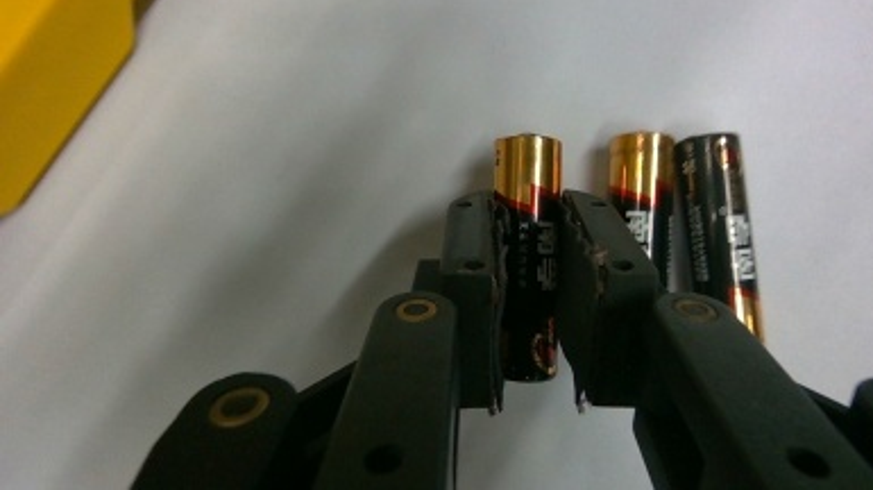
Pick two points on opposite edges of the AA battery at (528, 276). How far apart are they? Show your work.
Actual span ~ 4.5 cm
Edge pixels: (528, 134), (528, 379)
Apparent span = 379 - 134 = 245 px
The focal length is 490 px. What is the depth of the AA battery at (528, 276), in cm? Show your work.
Depth = focal length * actual span / apparent span = 490 * 4.5 / 245 = 9.0 cm
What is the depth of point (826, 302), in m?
0.115
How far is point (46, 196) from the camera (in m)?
0.119
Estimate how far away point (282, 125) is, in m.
0.120
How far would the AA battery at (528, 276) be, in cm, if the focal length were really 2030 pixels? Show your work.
Depth = focal length * actual span / apparent span = 2030 * 4.5 / 245 = 37.3 cm
